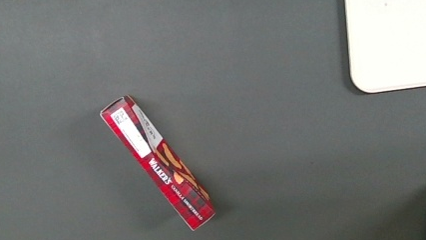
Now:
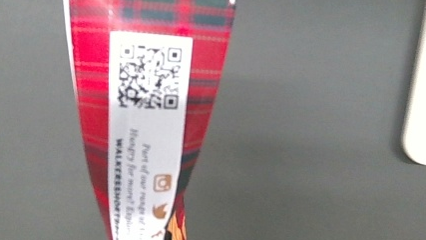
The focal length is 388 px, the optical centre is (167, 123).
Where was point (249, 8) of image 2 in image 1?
[205, 2]
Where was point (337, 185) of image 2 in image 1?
[308, 124]
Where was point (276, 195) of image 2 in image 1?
[261, 142]
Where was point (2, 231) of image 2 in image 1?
[54, 214]
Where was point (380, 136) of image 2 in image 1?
[333, 78]
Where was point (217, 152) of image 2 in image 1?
[207, 117]
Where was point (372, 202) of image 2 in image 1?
[341, 132]
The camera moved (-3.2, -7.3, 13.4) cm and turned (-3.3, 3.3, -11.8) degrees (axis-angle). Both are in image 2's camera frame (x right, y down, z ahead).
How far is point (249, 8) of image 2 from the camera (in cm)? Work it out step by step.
Same point in image 1: (205, 2)
Lens distortion: small
With the camera's turn undone = (205, 2) rotated by (3.3, -3.3, 11.8) degrees = (210, -14)
Shift in x = 210 - 249 = -39 px
Pixels from centre = 210 - 167 = 43 px
Depth = (focal length * move right - pixels from centre * move ahead) / shift = (388 * (-3.2) - 43 * 13.4) / (-39) = (-1241.6 - 576.2) / (-39) = -1817.8 / (-39) = 46.6 cm
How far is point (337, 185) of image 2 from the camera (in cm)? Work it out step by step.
Same point in image 1: (308, 124)
Lens distortion: small
With the camera's turn undone = (308, 124) rotated by (3.3, -3.3, 11.8) degrees = (282, 128)
Shift in y = 128 - 185 = -57 px
Pixels from centre = 128 - 123 = 5 px
Depth = (focal length * move down - pixels from centre * move ahead) / shift = (388 * (-7.3) - 5 * 13.4) / (-57) = (-2832.4 - 67) / (-57) = -2899.4 / (-57) = 50.9 cm
